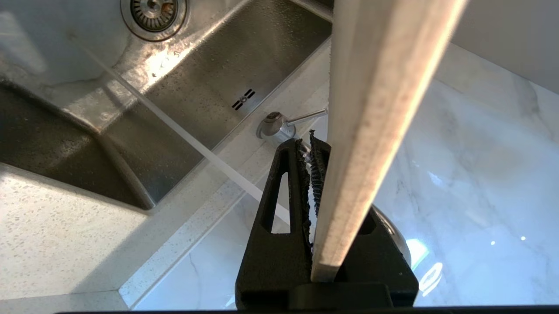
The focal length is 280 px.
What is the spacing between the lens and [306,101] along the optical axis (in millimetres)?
602

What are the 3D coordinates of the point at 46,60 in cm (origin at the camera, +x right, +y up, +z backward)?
(-33.9, 14.2, -40.3)

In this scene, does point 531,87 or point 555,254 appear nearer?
point 555,254

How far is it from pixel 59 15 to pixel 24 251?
1.028 ft

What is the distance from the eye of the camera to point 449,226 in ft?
1.579

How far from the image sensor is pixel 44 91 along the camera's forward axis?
16.58 inches

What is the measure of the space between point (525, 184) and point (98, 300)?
75.9 cm

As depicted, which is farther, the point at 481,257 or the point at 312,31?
the point at 312,31

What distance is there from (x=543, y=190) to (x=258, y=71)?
1.822ft

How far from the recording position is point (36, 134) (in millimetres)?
356

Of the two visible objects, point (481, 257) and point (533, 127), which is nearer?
point (481, 257)

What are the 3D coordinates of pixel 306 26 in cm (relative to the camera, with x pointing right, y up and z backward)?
(5.4, 26.4, -56.1)

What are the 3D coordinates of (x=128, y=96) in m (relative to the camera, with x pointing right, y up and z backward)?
(-0.287, 0.117, -0.528)

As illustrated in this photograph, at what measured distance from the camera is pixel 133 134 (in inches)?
20.44

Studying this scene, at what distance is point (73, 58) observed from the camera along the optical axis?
0.426 meters

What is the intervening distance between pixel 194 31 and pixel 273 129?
26.9cm

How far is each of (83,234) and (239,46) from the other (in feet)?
1.370

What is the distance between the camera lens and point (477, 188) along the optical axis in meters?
0.499

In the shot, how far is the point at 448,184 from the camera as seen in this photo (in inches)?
19.99

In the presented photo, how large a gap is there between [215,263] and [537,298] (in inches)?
20.55

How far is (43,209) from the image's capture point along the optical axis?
0.298 meters
